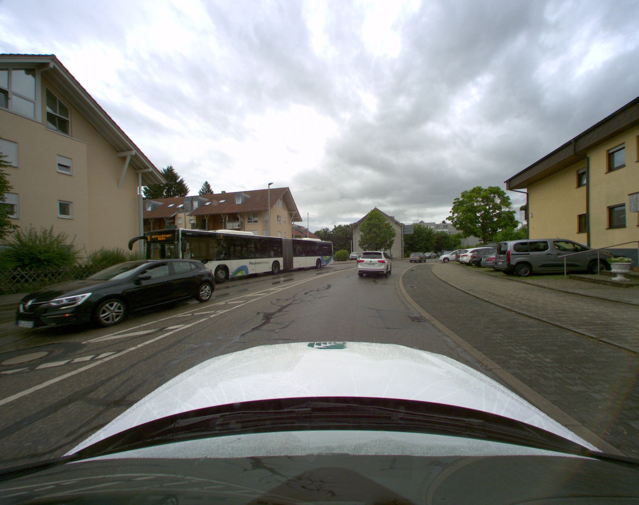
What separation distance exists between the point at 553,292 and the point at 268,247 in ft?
51.0

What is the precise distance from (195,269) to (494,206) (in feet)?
134

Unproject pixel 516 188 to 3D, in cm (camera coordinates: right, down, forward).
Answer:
(1720, -550, 2140)

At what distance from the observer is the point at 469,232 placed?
118 feet

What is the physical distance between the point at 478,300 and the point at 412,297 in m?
1.92

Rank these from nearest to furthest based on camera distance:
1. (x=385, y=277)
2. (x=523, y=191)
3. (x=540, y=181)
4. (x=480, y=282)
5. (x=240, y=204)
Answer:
1. (x=480, y=282)
2. (x=385, y=277)
3. (x=540, y=181)
4. (x=523, y=191)
5. (x=240, y=204)

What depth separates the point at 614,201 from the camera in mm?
11587

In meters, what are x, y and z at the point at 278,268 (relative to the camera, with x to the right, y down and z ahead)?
(-3.45, 1.34, 18.31)

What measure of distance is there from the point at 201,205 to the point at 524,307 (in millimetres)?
46414

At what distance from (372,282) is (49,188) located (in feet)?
64.8

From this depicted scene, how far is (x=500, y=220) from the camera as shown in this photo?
104 ft

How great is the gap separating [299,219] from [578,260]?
139ft

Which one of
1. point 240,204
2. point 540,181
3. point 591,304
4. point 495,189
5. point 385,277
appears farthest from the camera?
point 240,204

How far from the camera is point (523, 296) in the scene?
24.2ft

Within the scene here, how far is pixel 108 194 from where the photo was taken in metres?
18.0

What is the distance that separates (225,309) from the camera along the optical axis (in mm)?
6606

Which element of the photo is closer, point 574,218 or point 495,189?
point 574,218

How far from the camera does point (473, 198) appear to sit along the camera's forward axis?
106ft

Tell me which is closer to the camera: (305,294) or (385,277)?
(305,294)

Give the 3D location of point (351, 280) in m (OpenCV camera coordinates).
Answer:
(1.53, 1.61, 13.04)

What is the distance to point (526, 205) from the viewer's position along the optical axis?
21.1m

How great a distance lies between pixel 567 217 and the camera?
1602cm

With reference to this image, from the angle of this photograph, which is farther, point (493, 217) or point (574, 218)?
point (493, 217)
